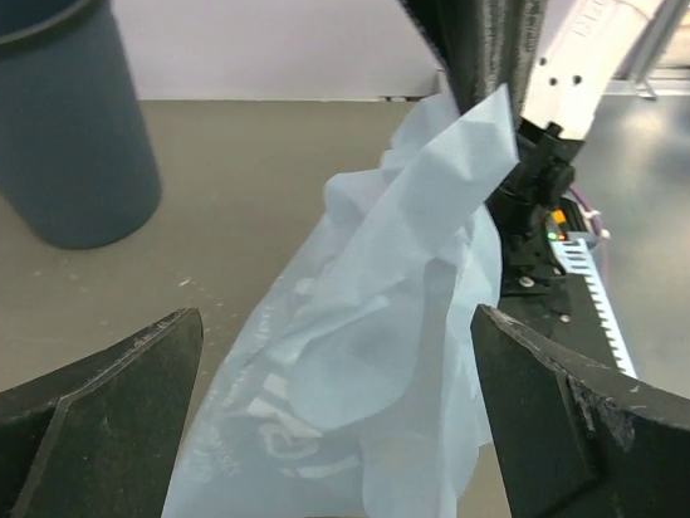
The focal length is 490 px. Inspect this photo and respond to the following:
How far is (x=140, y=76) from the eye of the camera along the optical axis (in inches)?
29.97

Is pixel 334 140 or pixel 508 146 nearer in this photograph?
pixel 508 146

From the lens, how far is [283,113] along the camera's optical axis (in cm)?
69.8

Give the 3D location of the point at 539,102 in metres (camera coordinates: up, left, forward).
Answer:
(0.138, -0.172, 0.437)

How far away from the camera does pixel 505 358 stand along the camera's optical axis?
0.396 feet

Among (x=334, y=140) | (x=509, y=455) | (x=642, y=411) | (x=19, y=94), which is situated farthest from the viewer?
(x=334, y=140)

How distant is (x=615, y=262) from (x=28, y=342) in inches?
24.17

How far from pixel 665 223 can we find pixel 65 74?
63.8 centimetres

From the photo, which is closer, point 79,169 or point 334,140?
point 79,169

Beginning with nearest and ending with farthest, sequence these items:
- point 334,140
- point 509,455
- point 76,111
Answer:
point 509,455 → point 76,111 → point 334,140

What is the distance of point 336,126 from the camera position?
2.236 ft

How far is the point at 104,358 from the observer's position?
101 millimetres

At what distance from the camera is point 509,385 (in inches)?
4.68

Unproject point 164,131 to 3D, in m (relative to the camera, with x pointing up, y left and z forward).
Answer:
(0.176, 0.251, 0.669)

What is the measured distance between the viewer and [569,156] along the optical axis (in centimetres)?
45.3

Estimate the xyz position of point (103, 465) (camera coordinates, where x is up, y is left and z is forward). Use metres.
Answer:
(-0.038, 0.044, 0.088)

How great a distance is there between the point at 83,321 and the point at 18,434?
0.475 metres

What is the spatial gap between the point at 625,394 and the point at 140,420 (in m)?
0.095

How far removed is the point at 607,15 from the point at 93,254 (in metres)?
0.543

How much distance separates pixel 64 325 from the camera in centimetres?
48.1

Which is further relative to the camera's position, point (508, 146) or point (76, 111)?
point (76, 111)

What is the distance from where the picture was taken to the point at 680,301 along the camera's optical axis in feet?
1.669

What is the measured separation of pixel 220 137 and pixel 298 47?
191 millimetres
